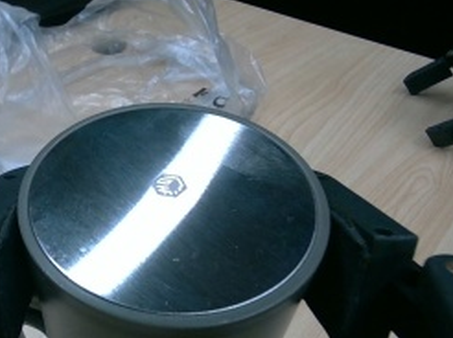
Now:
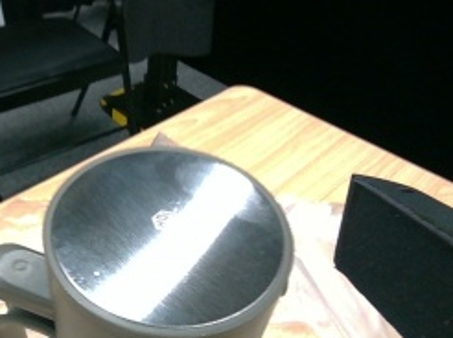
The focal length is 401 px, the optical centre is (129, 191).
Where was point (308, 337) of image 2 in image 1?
[203, 84]
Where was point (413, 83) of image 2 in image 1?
[339, 3]
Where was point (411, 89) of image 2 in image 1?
[339, 8]
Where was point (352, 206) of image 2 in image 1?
on the gripper
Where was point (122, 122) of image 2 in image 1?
hidden
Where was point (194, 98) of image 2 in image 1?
hidden
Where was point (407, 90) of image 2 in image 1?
[336, 10]
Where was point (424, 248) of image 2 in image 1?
on the gripper
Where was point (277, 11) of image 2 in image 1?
out of view
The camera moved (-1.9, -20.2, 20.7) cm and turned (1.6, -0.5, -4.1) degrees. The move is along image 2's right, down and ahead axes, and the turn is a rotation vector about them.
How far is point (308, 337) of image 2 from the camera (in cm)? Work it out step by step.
Same point in image 1: (203, 84)
Lens distortion: small
With the camera's turn undone = (203, 84) rotated by (-1.6, 0.5, 4.1) degrees = (213, 101)
Disparity in y = 101 - 337 = -236 px
Pixels from centre = 101 - 191 = -90 px
Depth = (focal length × move down - pixels from centre × move ahead) / disparity = (401 × (-20.2) - (-90) × 20.7) / (-236) = (-8100.2 - (-1863)) / (-236) = -6237.2 / (-236) = 26.4 cm
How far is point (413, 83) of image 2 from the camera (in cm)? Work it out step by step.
Same point in image 1: (339, 3)
Lens distortion: small
With the camera's turn undone = (339, 3) rotated by (-1.6, 0.5, 4.1) degrees = (353, 31)
Disparity in x = 353 - 413 = -60 px
Pixels from centre = 353 - 129 = 224 px
Depth = (focal length × move right - pixels from centre × move ahead) / disparity = (401 × (-1.9) - 224 × 20.7) / (-60) = (-761.9 - 4636.8) / (-60) = -5398.7 / (-60) = 90.0 cm
